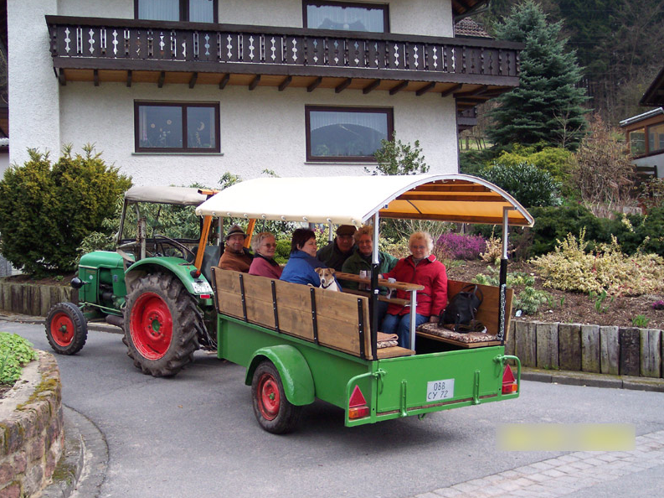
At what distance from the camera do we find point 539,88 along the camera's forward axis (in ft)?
97.2

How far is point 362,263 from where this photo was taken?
793cm

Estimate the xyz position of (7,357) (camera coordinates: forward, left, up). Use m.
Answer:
(5.54, 2.60, -0.87)

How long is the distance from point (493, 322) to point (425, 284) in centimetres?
75

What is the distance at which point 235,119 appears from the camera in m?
18.0

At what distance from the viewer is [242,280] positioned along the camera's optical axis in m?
6.93

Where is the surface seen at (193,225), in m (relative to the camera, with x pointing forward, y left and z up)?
(13.36, 2.69, 0.45)

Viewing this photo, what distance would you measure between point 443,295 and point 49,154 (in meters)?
12.4

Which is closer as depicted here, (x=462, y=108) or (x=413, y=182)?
(x=413, y=182)

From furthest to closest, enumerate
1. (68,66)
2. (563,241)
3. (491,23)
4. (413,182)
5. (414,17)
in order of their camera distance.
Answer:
(491,23) → (414,17) → (68,66) → (563,241) → (413,182)

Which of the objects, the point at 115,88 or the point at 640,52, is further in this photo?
the point at 640,52

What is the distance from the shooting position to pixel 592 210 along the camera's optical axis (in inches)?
639

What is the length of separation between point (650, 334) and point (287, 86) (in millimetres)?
12288

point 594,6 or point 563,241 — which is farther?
point 594,6

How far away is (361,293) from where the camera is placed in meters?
7.32

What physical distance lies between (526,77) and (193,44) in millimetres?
17980

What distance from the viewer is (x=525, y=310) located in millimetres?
9677

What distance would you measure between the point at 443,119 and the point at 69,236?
34.8 ft

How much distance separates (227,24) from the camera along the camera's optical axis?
16688mm

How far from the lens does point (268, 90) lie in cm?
1828

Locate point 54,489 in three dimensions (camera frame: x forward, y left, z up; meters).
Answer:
(4.60, 1.86, -1.60)

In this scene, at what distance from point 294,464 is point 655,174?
28441 millimetres

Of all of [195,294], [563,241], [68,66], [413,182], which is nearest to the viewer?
[413,182]
